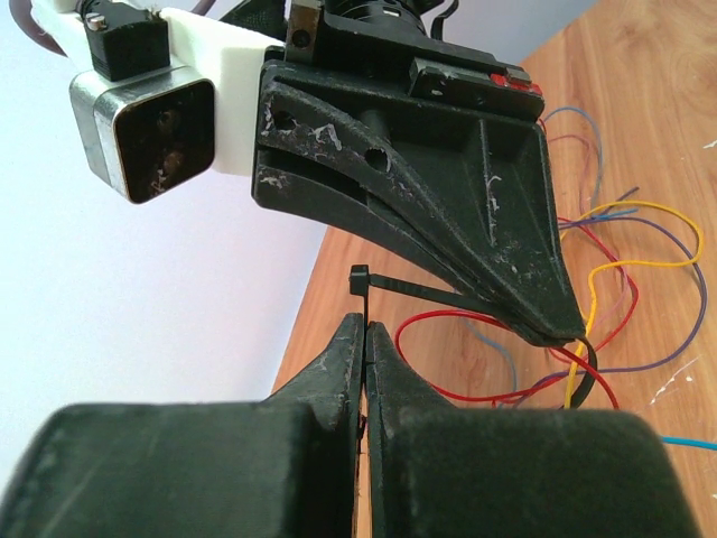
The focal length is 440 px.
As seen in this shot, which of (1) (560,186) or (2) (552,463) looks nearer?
(2) (552,463)

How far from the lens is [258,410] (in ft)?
0.111

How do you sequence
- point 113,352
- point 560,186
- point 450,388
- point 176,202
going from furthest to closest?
point 176,202 → point 113,352 → point 560,186 → point 450,388

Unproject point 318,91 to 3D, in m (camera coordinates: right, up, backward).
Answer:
(-0.015, 0.058, -0.140)

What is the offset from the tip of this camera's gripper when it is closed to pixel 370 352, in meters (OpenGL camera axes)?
(0.002, -0.001, 0.040)

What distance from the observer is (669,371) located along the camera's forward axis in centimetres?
22.6

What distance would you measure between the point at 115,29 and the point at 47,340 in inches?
18.01

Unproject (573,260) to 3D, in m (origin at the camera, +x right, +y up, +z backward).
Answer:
(0.149, 0.009, -0.313)

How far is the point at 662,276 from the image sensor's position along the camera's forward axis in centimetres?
25.6

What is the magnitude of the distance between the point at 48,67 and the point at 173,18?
0.596 m

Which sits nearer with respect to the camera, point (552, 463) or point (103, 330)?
point (552, 463)

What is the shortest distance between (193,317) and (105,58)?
0.493m

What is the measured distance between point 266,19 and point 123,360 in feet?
1.471

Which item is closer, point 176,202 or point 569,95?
point 569,95

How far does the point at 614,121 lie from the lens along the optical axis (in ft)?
1.170

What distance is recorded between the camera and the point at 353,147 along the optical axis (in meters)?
0.138

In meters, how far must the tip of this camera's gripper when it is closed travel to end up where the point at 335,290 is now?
0.452

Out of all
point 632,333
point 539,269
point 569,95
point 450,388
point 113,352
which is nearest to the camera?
point 539,269

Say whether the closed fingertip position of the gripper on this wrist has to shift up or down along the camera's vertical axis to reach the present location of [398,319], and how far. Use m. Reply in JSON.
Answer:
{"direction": "down", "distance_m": 0.029}

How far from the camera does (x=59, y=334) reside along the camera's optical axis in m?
0.479

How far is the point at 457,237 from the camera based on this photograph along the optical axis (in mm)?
135

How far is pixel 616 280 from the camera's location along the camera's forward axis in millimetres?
279

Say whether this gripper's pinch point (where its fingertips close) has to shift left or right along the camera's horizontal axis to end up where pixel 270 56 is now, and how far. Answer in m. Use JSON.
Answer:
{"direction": "left", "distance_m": 0.032}

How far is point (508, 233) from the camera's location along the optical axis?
5.58 inches

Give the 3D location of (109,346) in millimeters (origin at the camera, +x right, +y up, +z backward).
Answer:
(-299, -86, -507)

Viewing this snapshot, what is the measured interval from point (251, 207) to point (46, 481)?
0.713m

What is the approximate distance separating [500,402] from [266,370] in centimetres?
40.6
